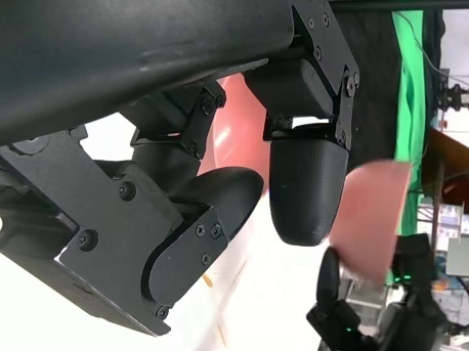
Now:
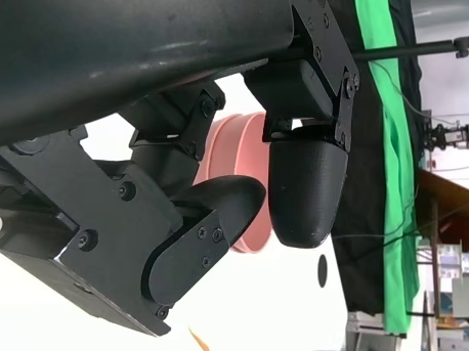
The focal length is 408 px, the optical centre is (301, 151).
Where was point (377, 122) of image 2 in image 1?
[394, 76]
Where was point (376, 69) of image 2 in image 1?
[399, 20]
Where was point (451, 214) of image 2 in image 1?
[457, 176]
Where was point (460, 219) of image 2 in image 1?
[465, 181]
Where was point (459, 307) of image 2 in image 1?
[452, 265]
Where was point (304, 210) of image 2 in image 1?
moved
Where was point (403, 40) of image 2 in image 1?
out of view
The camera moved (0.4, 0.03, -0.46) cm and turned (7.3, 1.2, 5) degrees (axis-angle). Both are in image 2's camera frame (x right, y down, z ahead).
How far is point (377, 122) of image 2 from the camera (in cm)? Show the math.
Same point in image 1: (394, 76)
Lens distortion: small
Corrected for the turn = (394, 76) rotated by (-7.3, -1.2, -5) degrees = (379, 122)
Shift in x = 379 − 377 = 2 px, too small to triangulate
Estimated depth ≈ 91.6 cm
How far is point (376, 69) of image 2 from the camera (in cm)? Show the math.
Same point in image 1: (399, 20)
Lens distortion: small
Corrected for the turn = (399, 20) rotated by (-7.3, -1.2, -5) degrees = (378, 68)
Shift in x = 378 − 376 = 2 px, too small to triangulate
Estimated depth ≈ 89.5 cm
